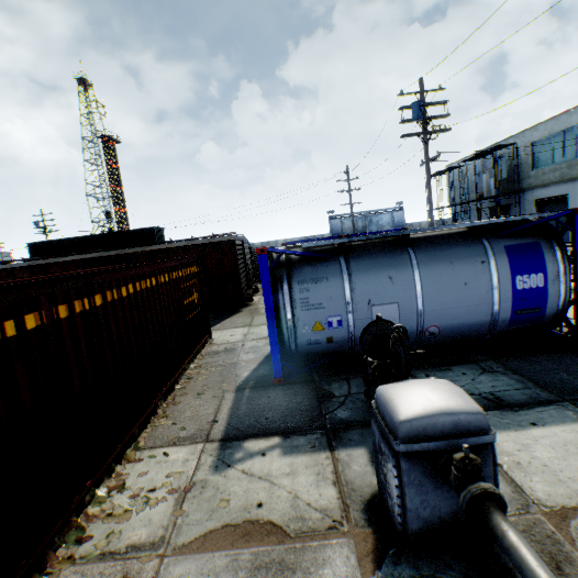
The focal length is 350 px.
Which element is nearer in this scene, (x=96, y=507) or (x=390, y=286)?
(x=96, y=507)

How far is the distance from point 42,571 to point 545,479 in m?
5.60

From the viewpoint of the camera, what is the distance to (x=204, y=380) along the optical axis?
853 centimetres

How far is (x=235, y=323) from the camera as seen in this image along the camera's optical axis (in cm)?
1448

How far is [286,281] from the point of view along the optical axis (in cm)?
771

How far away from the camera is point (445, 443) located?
327 cm

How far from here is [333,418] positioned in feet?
20.0

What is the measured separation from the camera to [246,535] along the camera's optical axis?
3851mm

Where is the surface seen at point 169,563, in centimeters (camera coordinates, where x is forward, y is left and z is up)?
(361, 123, -281)

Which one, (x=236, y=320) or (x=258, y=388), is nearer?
(x=258, y=388)

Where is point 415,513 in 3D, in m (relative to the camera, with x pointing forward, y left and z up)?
(3.42, -1.20, -2.14)

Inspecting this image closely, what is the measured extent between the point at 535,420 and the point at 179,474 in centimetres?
530

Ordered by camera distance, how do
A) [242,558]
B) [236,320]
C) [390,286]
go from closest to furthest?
1. [242,558]
2. [390,286]
3. [236,320]

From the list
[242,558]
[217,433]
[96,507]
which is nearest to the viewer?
[242,558]

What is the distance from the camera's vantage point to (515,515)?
375cm

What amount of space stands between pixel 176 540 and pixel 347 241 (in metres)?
5.90

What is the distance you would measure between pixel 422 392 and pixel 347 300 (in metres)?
4.11

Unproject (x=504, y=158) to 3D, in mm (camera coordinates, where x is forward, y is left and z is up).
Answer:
(34350, -20729, 12525)

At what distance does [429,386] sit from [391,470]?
94 centimetres

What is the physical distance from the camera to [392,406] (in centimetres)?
357

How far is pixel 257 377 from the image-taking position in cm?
834

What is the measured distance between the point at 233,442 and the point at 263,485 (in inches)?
48.1

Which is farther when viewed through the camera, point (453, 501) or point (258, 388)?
point (258, 388)
